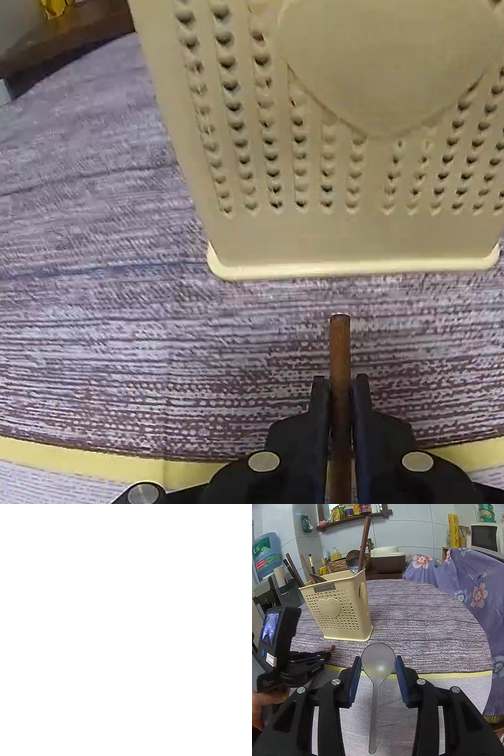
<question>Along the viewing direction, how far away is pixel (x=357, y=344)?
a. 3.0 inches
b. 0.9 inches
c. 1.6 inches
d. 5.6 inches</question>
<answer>d</answer>
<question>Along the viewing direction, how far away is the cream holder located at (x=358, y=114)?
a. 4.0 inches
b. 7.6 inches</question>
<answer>a</answer>
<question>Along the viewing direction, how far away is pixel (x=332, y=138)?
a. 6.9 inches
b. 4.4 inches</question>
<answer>b</answer>
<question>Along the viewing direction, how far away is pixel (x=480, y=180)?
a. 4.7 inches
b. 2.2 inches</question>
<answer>a</answer>
